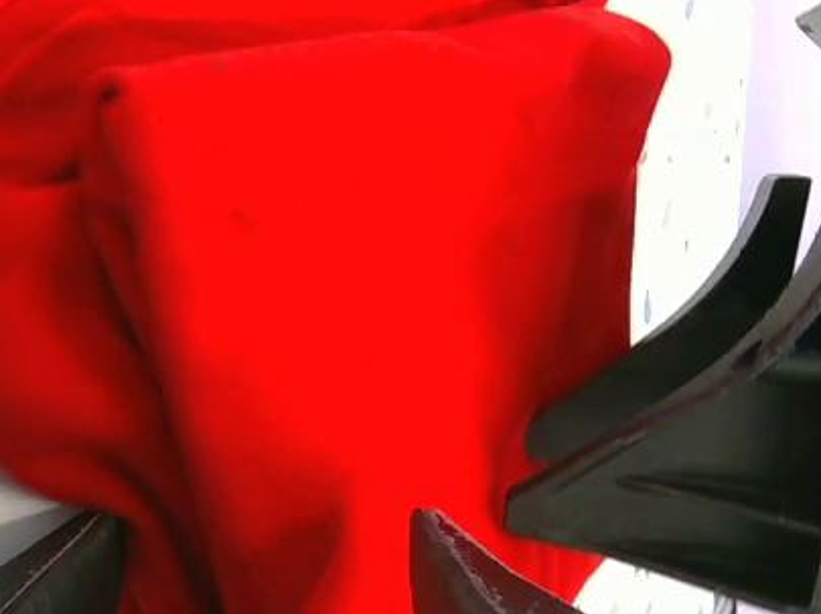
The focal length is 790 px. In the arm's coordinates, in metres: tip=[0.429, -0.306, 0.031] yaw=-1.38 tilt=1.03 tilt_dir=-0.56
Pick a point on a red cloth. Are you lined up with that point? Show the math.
Red cloth: at (254, 236)
Going straight down, the gripper lands at: (261, 524)
Error right in the image ≈ -0.006 m
Error up in the image ≈ 0.052 m
Image right, in the arm's axes = (cos(yaw), sin(yaw)) = (cos(-1.38), sin(-1.38)) = (0.190, -0.982)
Image up, in the arm's axes = (-sin(yaw), cos(yaw)) = (0.982, 0.190)
Move = error right · image right + error up · image up = -0.006 · (0.190, -0.982) + 0.052 · (0.982, 0.190) = (0.050, 0.016) m
Goal = tip + move = (0.429, -0.306) + (0.050, 0.016) = (0.479, -0.290) m
Length of the move = √(0.050² + 0.016²) = 0.052 m
Lined up (within 0.02 m)? 0.052 ≥ 0.02, so no
